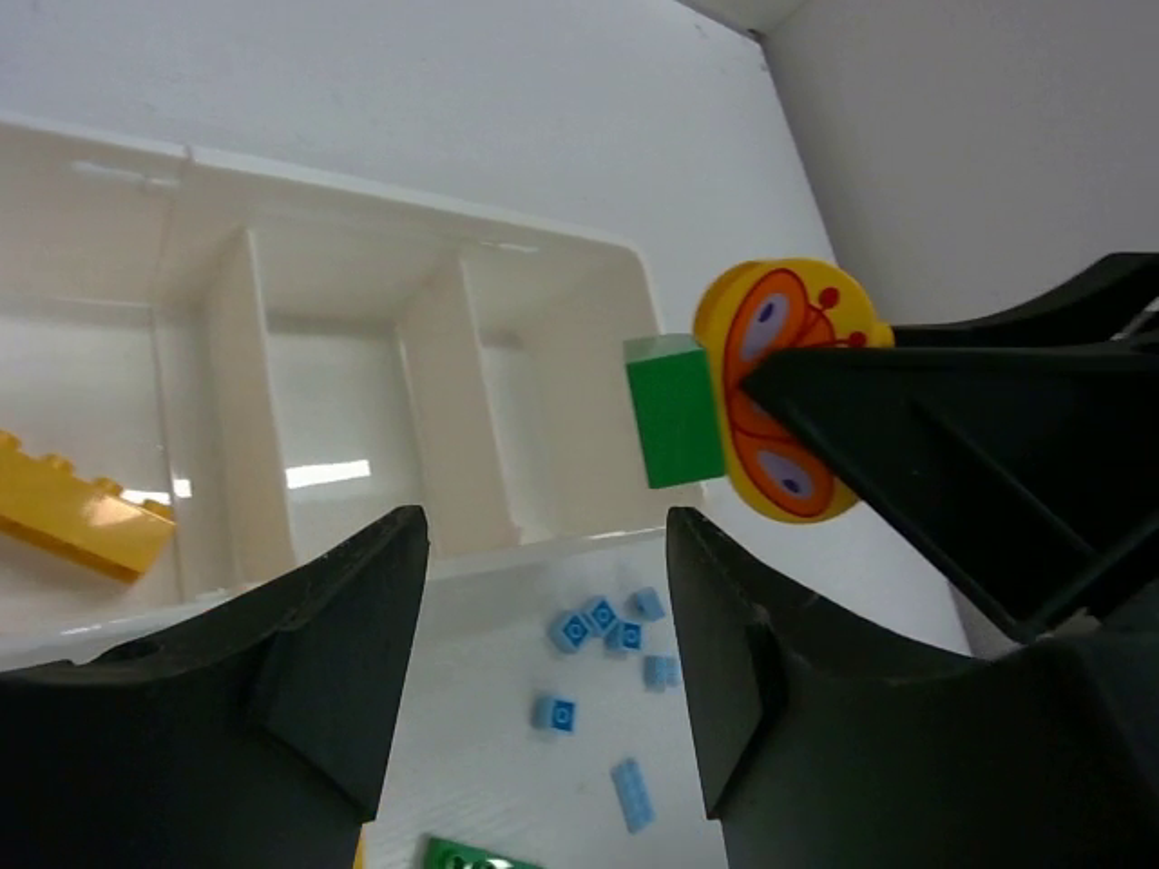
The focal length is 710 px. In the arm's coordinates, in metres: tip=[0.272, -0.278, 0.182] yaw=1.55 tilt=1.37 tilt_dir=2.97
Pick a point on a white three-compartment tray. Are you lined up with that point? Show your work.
White three-compartment tray: at (292, 352)
Where the gripper would land if lowered vertically: (297, 636)
Gap right in the picture ≈ -0.024 m
Gap up in the picture ≈ 0.120 m
Picture right, in the arm's axes = (cos(yaw), sin(yaw)) = (cos(1.55), sin(1.55)) = (0.021, 1.000)
Picture up, in the arm's axes = (-sin(yaw), cos(yaw)) = (-1.000, 0.021)
Move = gap right · picture right + gap up · picture up = -0.024 · (0.021, 1.000) + 0.120 · (-1.000, 0.021) = (-0.121, -0.021) m
Target = tip + move = (0.272, -0.278) + (-0.121, -0.021) = (0.151, -0.299) m
Length of the move = √((-0.121)² + (-0.021)²) = 0.123 m
Lined up (within 0.02 m)? 0.123 ≥ 0.02, so no
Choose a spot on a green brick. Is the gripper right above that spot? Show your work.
Green brick: at (670, 381)
Where the gripper would land if lowered vertically: (297, 636)
Gap right in the picture ≈ 0.022 m
Gap up in the picture ≈ 0.035 m
Picture right, in the arm's axes = (cos(yaw), sin(yaw)) = (cos(1.55), sin(1.55)) = (0.021, 1.000)
Picture up, in the arm's axes = (-sin(yaw), cos(yaw)) = (-1.000, 0.021)
Move = gap right · picture right + gap up · picture up = 0.022 · (0.021, 1.000) + 0.035 · (-1.000, 0.021) = (-0.035, 0.023) m
Target = tip + move = (0.272, -0.278) + (-0.035, 0.023) = (0.237, -0.255) m
Length of the move = √((-0.035)² + 0.023²) = 0.042 m
Lined up (within 0.02 m)? 0.042 ≥ 0.02, so no
